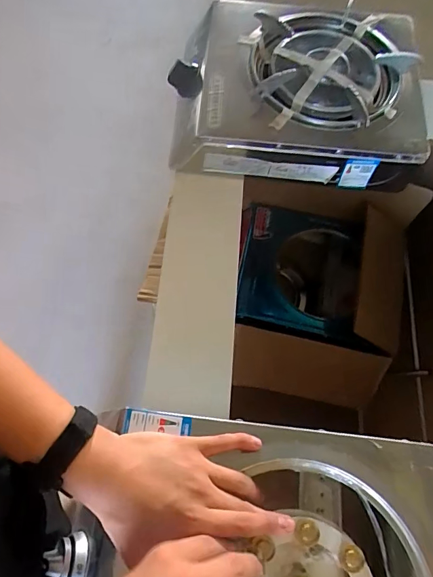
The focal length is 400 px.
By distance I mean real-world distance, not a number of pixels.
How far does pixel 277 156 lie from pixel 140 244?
1.195 meters

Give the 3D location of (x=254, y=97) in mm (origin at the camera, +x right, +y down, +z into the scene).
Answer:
(56, -284, 620)

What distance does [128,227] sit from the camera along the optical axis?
1765 millimetres

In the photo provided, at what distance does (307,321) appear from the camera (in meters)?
0.891

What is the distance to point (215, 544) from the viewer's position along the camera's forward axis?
0.310 meters

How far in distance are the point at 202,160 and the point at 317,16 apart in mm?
323

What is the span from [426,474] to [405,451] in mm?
26

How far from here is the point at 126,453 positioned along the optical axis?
0.340 m

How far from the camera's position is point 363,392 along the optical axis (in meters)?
0.907

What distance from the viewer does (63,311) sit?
220.0cm

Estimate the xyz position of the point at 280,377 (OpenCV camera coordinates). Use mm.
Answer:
(146, 205, 924)

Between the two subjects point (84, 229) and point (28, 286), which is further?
point (28, 286)

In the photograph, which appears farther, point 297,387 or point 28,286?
point 28,286

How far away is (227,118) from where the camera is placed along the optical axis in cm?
64.8

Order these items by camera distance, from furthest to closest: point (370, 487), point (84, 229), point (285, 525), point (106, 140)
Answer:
point (84, 229) → point (106, 140) → point (370, 487) → point (285, 525)

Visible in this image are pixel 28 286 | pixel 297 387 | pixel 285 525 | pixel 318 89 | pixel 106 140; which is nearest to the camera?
pixel 285 525

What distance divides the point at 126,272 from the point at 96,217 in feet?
1.009

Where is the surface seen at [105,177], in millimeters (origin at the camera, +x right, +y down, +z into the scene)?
(-487, -481, 1766)

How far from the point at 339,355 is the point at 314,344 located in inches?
2.37

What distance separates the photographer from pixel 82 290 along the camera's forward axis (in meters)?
2.092

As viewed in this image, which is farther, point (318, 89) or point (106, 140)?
point (106, 140)

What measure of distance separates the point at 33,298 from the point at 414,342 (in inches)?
73.14

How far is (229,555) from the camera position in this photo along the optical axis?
301 mm
